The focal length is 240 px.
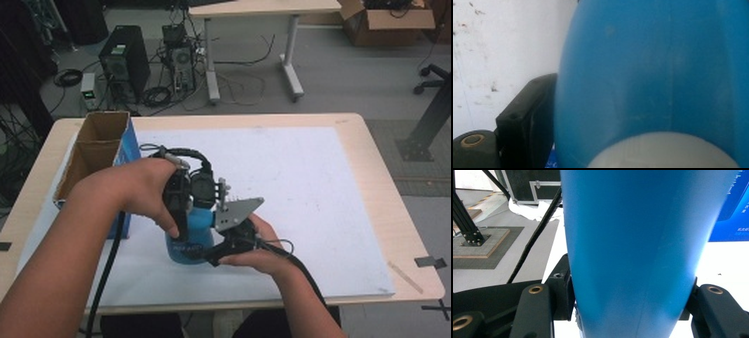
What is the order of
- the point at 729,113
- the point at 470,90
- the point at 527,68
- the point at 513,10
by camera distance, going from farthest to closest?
1. the point at 470,90
2. the point at 527,68
3. the point at 513,10
4. the point at 729,113

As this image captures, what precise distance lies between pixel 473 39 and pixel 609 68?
25.5cm

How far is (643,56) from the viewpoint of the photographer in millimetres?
67

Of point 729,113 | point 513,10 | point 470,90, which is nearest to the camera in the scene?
point 729,113

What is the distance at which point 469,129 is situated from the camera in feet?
1.054

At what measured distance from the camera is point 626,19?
6.8cm

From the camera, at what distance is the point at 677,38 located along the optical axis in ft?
0.215

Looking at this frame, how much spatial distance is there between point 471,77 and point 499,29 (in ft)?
0.245

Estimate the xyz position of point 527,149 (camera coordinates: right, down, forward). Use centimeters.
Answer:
(-2.3, 2.1, 7.7)

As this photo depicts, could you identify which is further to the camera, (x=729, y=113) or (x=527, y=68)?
(x=527, y=68)

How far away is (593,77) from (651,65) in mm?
17

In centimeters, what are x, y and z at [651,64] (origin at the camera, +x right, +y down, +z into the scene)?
(1.4, -0.5, 6.6)

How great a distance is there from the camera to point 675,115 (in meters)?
0.066

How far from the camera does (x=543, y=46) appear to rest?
0.868 feet

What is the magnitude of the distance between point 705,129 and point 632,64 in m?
0.027

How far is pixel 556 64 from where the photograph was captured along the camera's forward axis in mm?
270

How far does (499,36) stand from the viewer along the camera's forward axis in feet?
0.876

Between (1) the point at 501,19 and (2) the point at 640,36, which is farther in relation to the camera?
(1) the point at 501,19

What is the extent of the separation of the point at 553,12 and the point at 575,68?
0.194m

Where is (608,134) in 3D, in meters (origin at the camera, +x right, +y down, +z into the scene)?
(0.002, 0.014, 0.069)

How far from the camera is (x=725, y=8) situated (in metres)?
0.066
